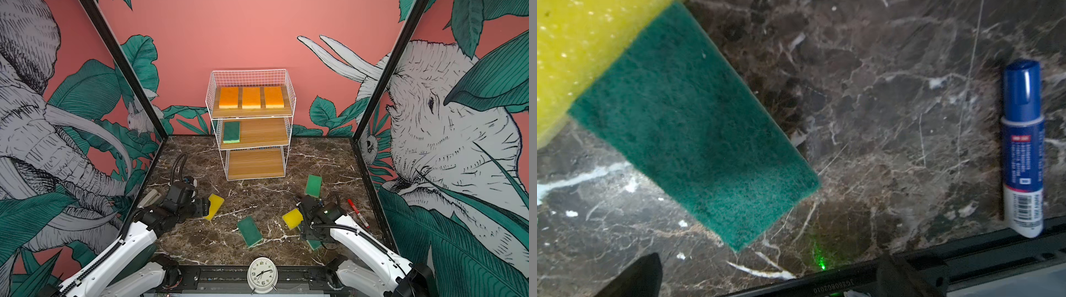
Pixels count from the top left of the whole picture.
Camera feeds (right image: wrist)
<question>how to center the jaws on the blue marker at pixel [1022, 147]? left or right, up or down, how much
Roughly is fine.</question>
<answer>right: 7 inches and up: 1 inch</answer>
<question>The distance from the gripper fingertips to the green sponge at pixel [693, 121] is what? Roughly is fine.</question>
<answer>3 inches</answer>
<question>would 2 inches of forward travel leave the gripper short of the blue marker at pixel [1022, 147]
Yes or no?</question>
<answer>yes</answer>
